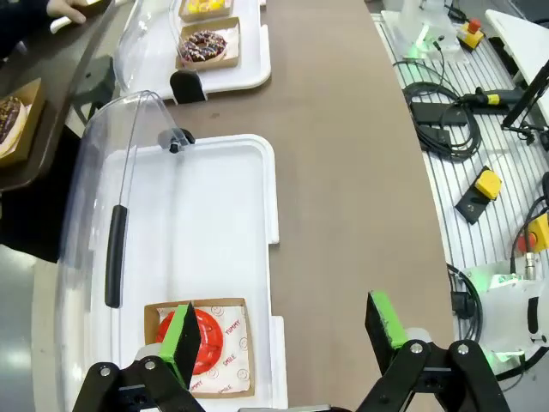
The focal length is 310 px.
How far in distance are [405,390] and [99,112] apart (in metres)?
0.41

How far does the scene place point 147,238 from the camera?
0.46 m

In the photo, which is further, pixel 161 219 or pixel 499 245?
pixel 499 245

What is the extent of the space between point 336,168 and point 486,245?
0.40 metres

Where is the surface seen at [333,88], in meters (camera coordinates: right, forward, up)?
(0.110, 0.543, 0.227)

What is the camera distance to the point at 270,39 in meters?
0.60

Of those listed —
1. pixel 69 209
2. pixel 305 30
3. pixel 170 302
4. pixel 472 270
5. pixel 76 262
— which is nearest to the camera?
pixel 76 262

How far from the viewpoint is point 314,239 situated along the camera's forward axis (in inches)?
17.59

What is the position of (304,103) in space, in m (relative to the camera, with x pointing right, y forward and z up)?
(0.055, 0.533, 0.192)

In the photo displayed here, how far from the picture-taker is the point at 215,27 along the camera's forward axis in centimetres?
60.2

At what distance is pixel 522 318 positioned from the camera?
362mm

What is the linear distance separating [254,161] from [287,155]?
0.06 meters

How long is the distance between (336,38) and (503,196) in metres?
0.53

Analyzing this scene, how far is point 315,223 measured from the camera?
45.5cm

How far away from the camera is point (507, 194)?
598 millimetres

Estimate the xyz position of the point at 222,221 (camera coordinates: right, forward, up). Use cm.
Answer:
(-7.6, 45.8, -1.7)

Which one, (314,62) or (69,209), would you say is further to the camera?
(314,62)

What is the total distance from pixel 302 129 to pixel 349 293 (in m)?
0.28

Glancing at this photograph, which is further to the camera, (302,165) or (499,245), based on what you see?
(499,245)

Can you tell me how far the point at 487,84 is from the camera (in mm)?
714

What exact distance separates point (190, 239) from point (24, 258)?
5.347 ft

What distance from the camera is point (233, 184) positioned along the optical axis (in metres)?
0.48

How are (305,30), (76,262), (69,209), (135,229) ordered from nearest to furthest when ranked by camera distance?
(76,262) < (69,209) < (135,229) < (305,30)
